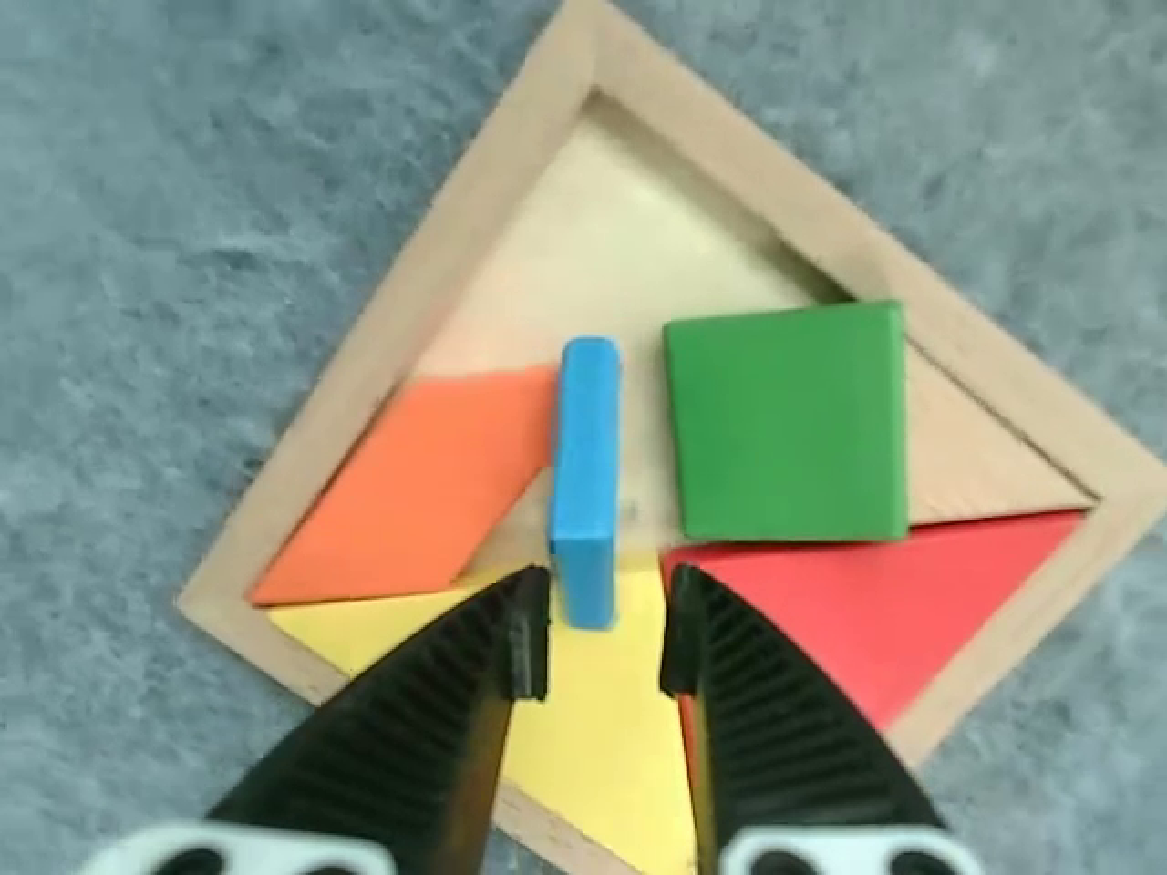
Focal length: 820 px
Q1. Compared with the orange parallelogram at x=425, y=494, which side edge of the frame is the red triangle at x=894, y=591 closer to, right or left?
[A] left [B] right
A1. B

Q2. If the robot visits the red triangle at x=894, y=591 first and then the yellow triangle at x=602, y=730, which way does it travel between them, left or right?
[A] left [B] right
A2. A

Q3. If this image were projected onto a thin screen and watched from in front of the screen, would the orange parallelogram at x=425, y=494 appear to the left or right of the yellow triangle at x=602, y=730?
[A] left [B] right
A3. A

Q4. From the middle of the image, which direction, right or left, should a sideways sweep go so that it reaches the border having never met the green square at x=790, y=425?
[A] left [B] right
A4. A

